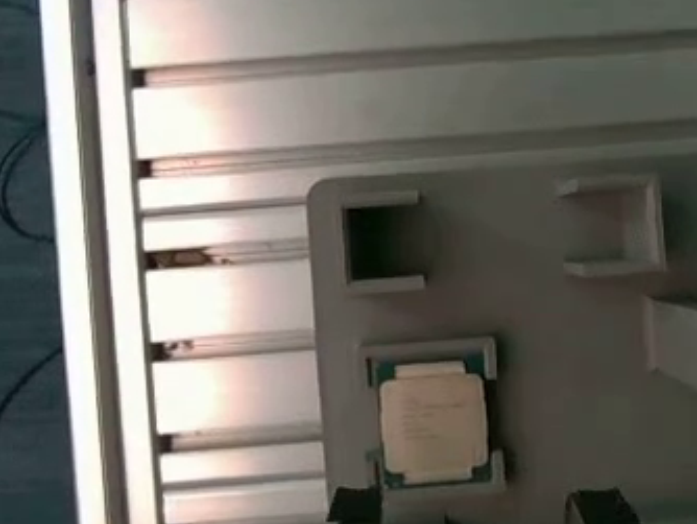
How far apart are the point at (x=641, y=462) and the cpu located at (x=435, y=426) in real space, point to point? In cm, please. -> approx. 9.4 cm
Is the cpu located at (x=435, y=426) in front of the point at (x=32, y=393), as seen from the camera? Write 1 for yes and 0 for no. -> 1
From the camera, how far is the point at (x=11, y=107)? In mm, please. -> approx. 1202 mm
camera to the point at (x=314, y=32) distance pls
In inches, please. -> approx. 14.0 in
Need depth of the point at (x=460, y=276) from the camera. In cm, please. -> approx. 35.2 cm
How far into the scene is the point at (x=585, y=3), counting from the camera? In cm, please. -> approx. 34.8 cm
